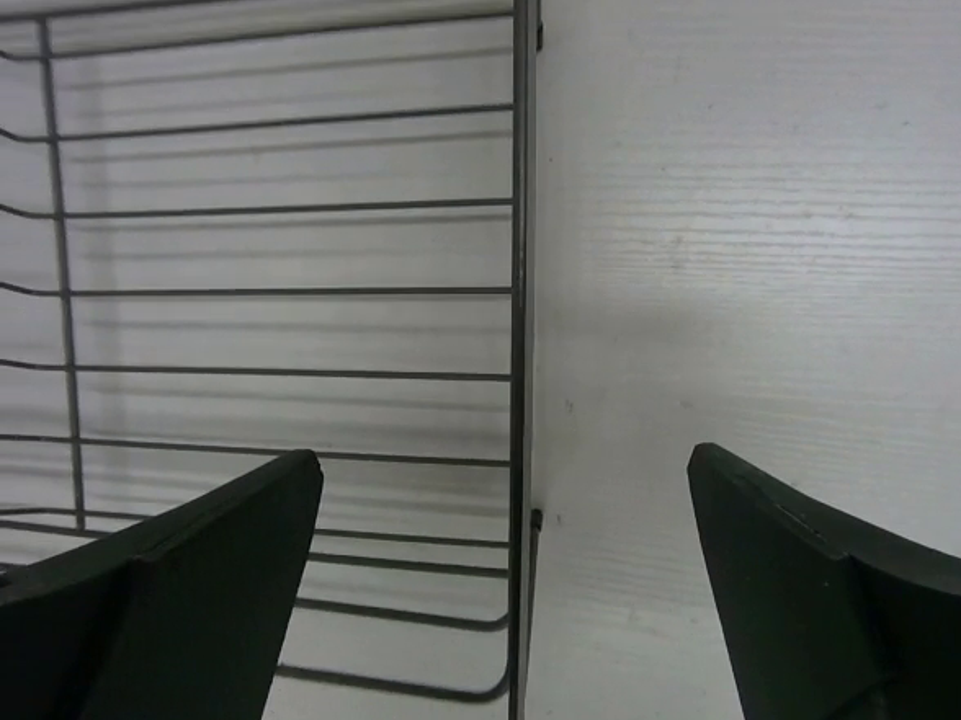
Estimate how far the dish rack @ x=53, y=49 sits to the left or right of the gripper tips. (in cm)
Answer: Left: 19.9 cm
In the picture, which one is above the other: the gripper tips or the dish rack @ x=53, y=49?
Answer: The dish rack @ x=53, y=49
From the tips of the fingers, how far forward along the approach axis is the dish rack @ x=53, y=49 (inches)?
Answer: 8.2 in
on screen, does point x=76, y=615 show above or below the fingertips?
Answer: Below
